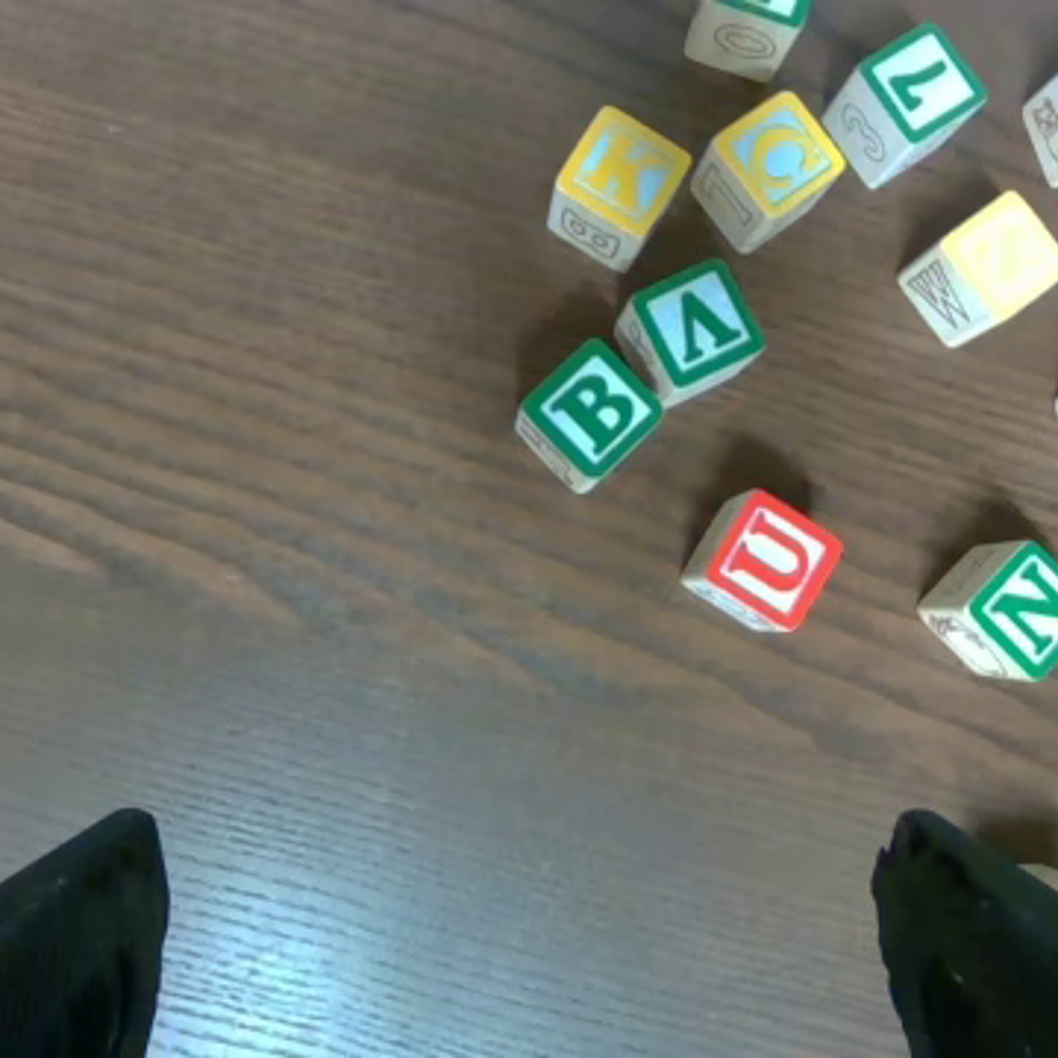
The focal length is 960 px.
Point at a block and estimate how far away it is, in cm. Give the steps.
Position in the image: (621, 174)
Edge pixels: (576, 249), (651, 129)
Span in pixels = sqrt((651 - 576)^2 + (249 - 129)^2) = 142 px
Real span ≈ 4.0 cm
Distance from the camera = focal length * real span / span in pixels = 960 * 4.0 / 142 = 27.0 cm
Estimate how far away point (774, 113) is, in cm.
27.7
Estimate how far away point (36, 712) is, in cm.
27.9
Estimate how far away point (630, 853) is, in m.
0.28
